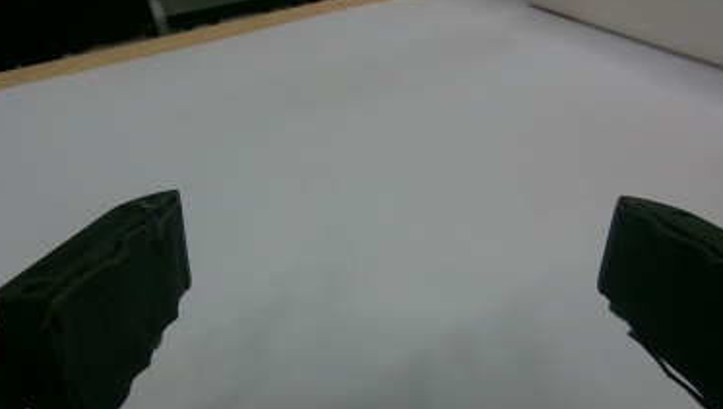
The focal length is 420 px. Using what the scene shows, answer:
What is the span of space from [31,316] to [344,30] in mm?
401

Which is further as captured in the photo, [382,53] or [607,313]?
[382,53]

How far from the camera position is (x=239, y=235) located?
210 mm

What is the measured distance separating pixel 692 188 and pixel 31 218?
1.175ft

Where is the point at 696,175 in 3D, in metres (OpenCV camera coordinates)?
(0.191, -0.017, 0.241)

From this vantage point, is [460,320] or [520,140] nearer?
[460,320]

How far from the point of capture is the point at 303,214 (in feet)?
0.724

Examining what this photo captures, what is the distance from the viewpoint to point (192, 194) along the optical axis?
232 millimetres

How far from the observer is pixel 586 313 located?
17.7cm

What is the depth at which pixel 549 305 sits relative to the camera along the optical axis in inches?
7.07

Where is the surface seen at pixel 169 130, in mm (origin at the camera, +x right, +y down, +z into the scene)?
(-130, -50, 281)

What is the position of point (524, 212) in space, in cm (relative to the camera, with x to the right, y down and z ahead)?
(8.5, 0.4, 22.0)

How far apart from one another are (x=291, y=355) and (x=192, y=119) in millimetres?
196

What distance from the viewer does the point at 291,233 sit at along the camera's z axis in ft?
0.692

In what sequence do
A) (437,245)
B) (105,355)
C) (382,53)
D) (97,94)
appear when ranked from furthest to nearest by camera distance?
(382,53) → (97,94) → (437,245) → (105,355)

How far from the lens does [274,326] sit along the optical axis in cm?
17.3

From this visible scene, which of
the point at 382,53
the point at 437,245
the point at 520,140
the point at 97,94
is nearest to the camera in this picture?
the point at 437,245

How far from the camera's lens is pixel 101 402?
0.212ft

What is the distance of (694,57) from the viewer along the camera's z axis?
13.68 inches

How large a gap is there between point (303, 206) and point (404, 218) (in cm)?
5.4

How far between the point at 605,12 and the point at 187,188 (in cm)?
39.6

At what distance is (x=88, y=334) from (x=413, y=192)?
0.187m

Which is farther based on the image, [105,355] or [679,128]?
[679,128]
